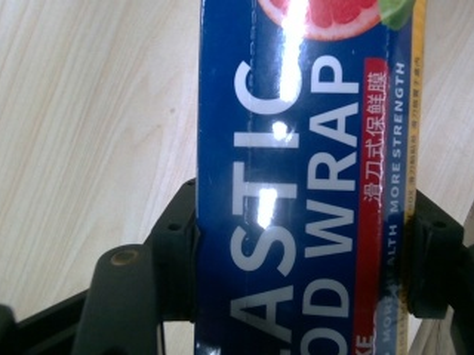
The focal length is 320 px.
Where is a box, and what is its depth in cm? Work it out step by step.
Location: (311, 62)
Edges: (197, 175), (413, 179)
Size in pixels = sqrt((413 - 197)^2 + (179 - 175)^2) = 216 px
Physical size ≈ 5.1 cm
Depth = focal length * physical size / size in pixels = 320 * 5.1 / 216 = 7.6 cm
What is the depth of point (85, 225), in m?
0.235
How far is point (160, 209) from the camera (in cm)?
23.5
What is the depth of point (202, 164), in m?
0.077
